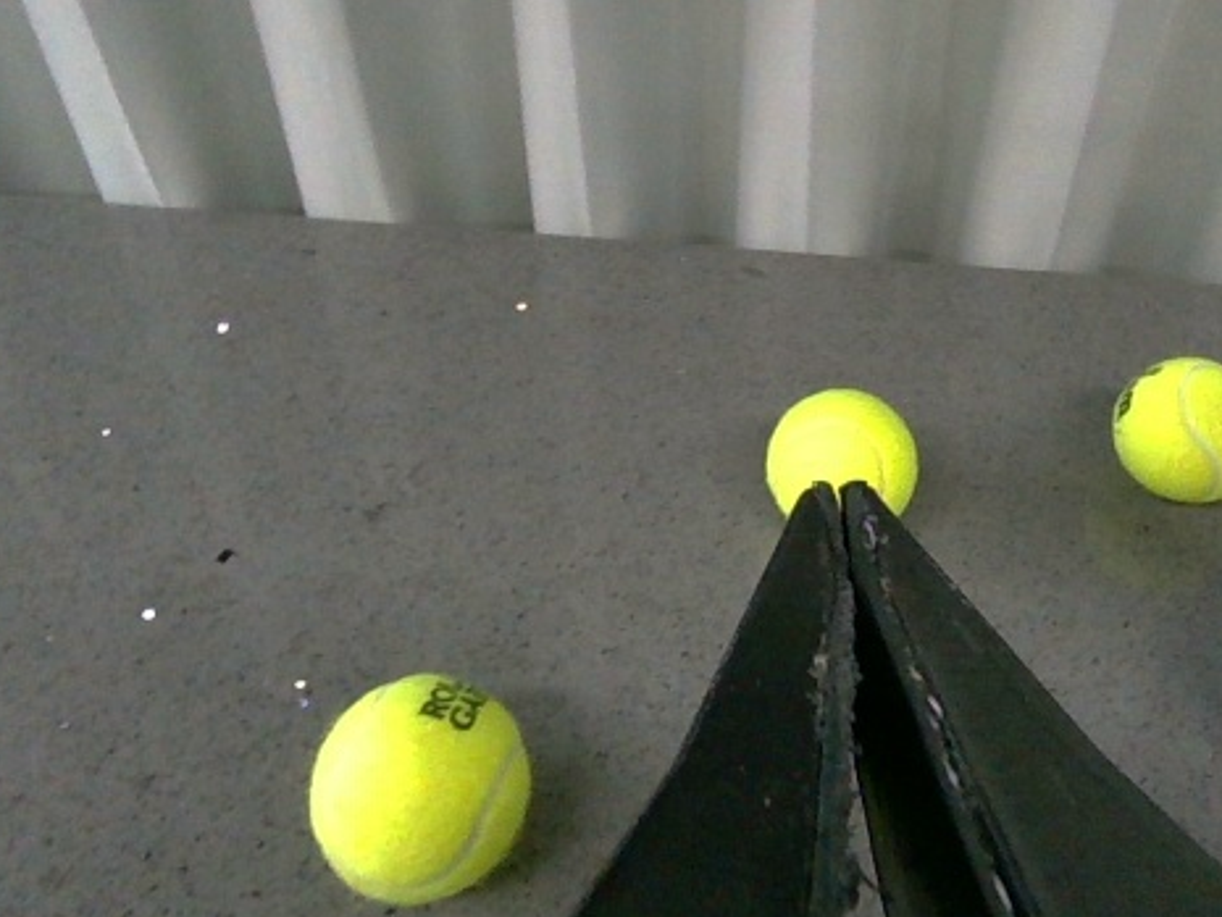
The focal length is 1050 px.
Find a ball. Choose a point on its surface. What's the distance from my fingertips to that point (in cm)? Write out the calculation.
Where the fingertips would meet: at (812, 528), depth ≈ 10.2 cm
Ball: at (421, 771), depth ≈ 31.0 cm
Ahead = object depth − fingertip depth = 31.0 − 10.2 = 20.8 cm
Right of the fingertips ≈ -9.8 cm
Down from the fingertips ≈ 11.6 cm
Total distance = √(ahead² + right² + down²) = √(20.8² + (-9.8)² + 11.6²) = 25.8 cm
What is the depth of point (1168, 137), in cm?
62.6
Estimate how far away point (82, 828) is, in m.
0.352
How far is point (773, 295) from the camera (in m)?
0.643
